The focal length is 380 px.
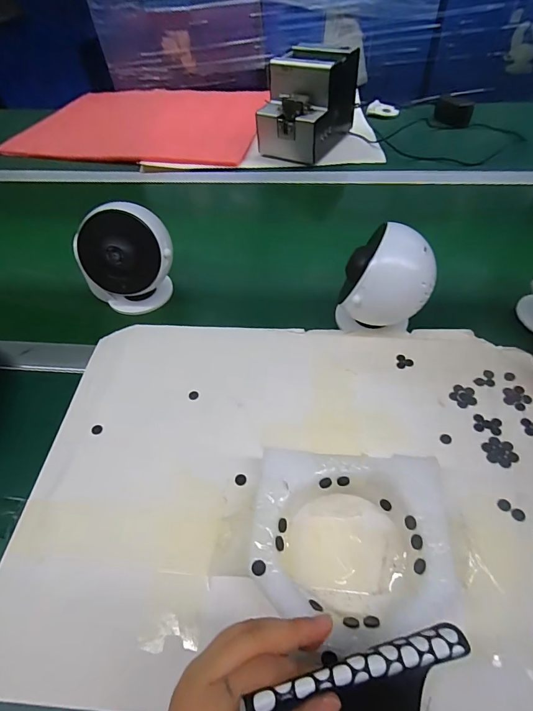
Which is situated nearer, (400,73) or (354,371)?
(354,371)

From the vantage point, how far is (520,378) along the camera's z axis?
1.327 ft

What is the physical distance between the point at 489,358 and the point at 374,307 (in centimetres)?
14.6

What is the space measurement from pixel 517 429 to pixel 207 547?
0.31 metres

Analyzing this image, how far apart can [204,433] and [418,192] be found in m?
0.89

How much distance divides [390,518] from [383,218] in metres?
0.88

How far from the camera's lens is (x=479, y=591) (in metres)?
0.29

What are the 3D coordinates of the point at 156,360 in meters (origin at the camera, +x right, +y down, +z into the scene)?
(-0.126, 0.006, 0.438)

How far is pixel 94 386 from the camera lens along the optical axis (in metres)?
0.42

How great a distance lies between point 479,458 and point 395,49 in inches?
39.94

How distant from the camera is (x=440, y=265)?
3.390ft

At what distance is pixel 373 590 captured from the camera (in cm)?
29.3

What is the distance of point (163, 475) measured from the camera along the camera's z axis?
0.36 m

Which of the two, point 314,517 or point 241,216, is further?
point 241,216

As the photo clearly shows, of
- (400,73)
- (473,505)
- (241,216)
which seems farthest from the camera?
(241,216)

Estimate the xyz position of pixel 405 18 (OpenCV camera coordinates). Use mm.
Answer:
(322, -776, 884)

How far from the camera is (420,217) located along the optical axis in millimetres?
1001

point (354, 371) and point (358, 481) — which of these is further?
point (354, 371)

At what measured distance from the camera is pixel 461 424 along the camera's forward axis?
14.84 inches

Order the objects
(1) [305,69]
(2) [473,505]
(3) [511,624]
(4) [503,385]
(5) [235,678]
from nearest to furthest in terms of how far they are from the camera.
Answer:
(5) [235,678] → (3) [511,624] → (2) [473,505] → (4) [503,385] → (1) [305,69]

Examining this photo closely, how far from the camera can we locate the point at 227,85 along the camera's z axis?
1006 millimetres

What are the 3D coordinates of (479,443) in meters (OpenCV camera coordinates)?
(0.203, 0.084, 0.365)

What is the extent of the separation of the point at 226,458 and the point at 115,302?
27.7cm
